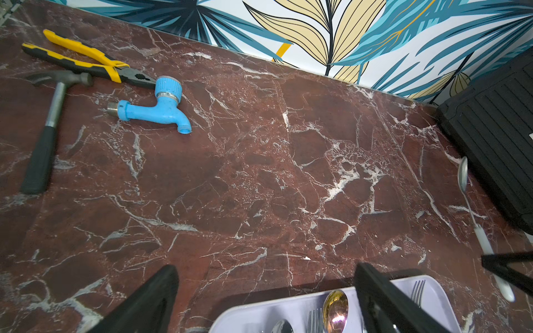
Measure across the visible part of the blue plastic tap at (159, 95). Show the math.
Real size ≈ 6.9 cm
Edge pixels: (153, 122), (164, 76)
Size in the image = sqrt((164 - 153)^2 + (122 - 76)^2) = 47 px
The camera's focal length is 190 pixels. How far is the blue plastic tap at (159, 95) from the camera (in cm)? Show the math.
Distance from the camera = focal length * real size / size in the image = 190 * 6.9 / 47 = 27.9 cm
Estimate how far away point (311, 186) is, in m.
0.333
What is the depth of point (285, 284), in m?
0.252
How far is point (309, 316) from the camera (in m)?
0.241
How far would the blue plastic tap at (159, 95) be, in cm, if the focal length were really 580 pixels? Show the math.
Distance from the camera = focal length * real size / size in the image = 580 * 6.9 / 47 = 85.1 cm
